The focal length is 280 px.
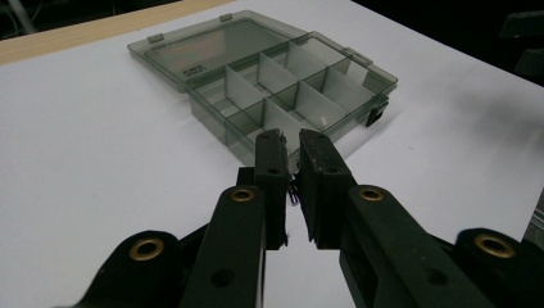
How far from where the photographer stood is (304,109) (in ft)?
1.005

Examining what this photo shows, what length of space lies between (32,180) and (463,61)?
0.585 m

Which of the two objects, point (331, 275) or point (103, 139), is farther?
point (103, 139)

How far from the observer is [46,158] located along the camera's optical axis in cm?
24.6

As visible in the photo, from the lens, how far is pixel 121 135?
272mm

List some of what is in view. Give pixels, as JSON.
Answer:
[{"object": "box", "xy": [282, 90]}]

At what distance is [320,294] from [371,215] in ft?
0.523

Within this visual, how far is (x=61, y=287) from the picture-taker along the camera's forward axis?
0.603 ft

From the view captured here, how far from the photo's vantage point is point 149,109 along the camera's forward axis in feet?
0.981

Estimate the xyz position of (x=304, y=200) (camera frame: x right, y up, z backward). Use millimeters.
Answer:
(11, -16, -94)

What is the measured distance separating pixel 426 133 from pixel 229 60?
10.24 inches

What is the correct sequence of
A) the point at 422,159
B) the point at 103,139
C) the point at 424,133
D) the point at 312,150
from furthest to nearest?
the point at 424,133
the point at 422,159
the point at 103,139
the point at 312,150

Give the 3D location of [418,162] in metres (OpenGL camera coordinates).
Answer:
(0.156, -0.009, -0.294)

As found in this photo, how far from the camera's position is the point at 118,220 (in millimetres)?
218

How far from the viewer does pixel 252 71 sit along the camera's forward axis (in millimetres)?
337

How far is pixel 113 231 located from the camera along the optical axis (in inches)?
8.32

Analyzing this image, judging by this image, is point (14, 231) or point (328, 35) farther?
point (328, 35)
